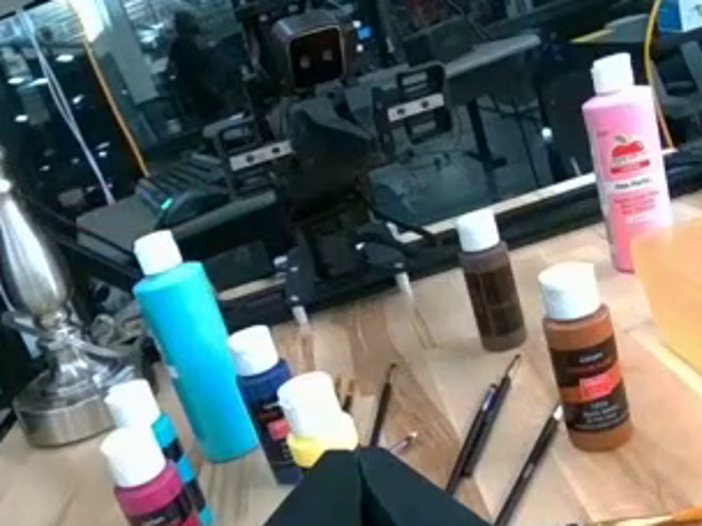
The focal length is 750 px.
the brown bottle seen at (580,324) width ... 3 cm
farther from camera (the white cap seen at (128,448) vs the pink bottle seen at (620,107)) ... the pink bottle
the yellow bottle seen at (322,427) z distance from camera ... 36 cm
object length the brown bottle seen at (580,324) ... 10 cm
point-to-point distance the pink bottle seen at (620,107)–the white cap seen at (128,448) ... 43 cm
